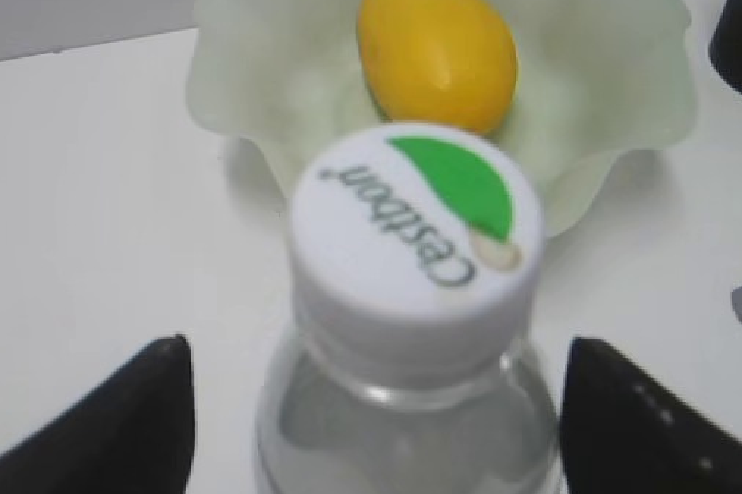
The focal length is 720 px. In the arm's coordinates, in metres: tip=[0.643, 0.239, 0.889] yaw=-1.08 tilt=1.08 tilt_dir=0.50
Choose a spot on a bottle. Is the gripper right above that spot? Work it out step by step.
Bottle: pixel (408, 459)
Where the gripper would land: (374, 408)
Offset right in the picture ≈ 0.005 m
Offset up in the picture ≈ -0.010 m
Picture right, in the arm's axes = (cos(yaw), sin(yaw)) = (cos(-1.08), sin(-1.08)) = (0.471, -0.882)
Picture up, in the arm's axes = (-sin(yaw), cos(yaw)) = (0.882, 0.471)
Move = offset right × picture right + offset up × picture up = 0.005 × (0.471, -0.882) + (-0.010) × (0.882, 0.471) = (-0.006, -0.009) m
Goal = tip + move = (0.643, 0.239) + (-0.006, -0.009) = (0.637, 0.230) m
Length of the move = √((-0.006)² + (-0.009)²) = 0.011 m
Lined up (within 0.02 m)? 0.011 < 0.02, so yes
